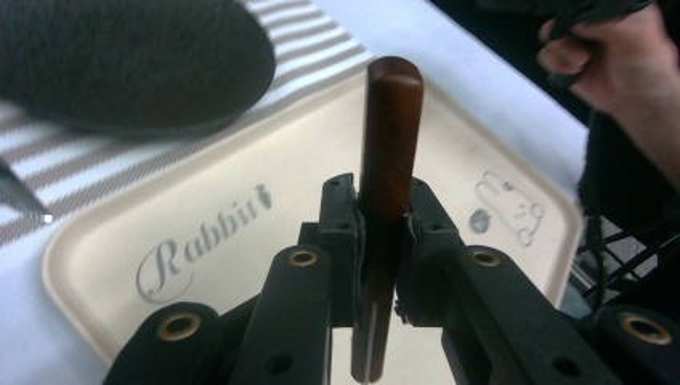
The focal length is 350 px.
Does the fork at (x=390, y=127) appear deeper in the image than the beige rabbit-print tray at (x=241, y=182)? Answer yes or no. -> no
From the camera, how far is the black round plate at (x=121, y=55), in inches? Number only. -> 10.3
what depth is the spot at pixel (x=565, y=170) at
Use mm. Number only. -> 427
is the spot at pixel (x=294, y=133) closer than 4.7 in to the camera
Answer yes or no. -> no
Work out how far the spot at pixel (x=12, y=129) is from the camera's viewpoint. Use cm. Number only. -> 21.0
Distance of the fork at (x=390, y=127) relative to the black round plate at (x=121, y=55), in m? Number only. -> 0.269
